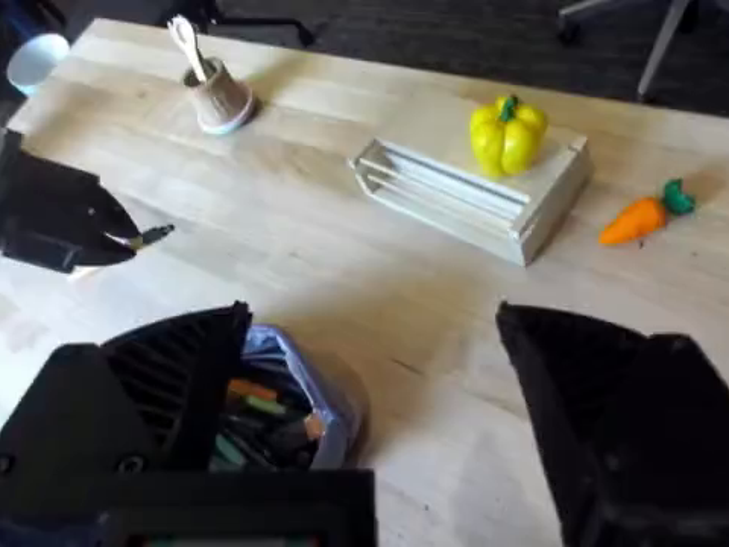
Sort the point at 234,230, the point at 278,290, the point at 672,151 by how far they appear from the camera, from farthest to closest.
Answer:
the point at 234,230 > the point at 278,290 > the point at 672,151

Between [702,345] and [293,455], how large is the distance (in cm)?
32.6

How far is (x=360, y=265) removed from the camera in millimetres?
546

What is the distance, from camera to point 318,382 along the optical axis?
0.43 metres

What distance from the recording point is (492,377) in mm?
456

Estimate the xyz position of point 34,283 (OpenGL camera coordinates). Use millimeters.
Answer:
(-416, -12, -702)

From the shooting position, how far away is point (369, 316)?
20.39 inches

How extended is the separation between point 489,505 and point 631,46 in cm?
149.0

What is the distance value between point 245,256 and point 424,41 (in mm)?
1435

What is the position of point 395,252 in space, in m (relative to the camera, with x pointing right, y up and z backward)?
(0.030, 0.020, -0.538)

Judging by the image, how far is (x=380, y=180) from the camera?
543mm

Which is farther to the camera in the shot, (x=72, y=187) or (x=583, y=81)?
(x=583, y=81)

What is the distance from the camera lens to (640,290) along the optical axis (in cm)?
44.5

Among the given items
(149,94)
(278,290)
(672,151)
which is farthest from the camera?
(149,94)

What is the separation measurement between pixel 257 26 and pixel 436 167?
1.78 m

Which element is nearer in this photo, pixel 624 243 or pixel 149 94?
pixel 624 243

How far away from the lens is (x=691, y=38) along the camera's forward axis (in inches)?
56.49

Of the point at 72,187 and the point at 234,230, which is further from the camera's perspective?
the point at 234,230

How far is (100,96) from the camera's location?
0.83 m

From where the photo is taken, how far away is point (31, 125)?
86.7 centimetres

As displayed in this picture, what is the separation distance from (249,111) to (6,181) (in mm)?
322

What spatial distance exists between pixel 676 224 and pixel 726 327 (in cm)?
9.4

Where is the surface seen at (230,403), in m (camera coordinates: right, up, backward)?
(-0.120, -0.116, -0.497)
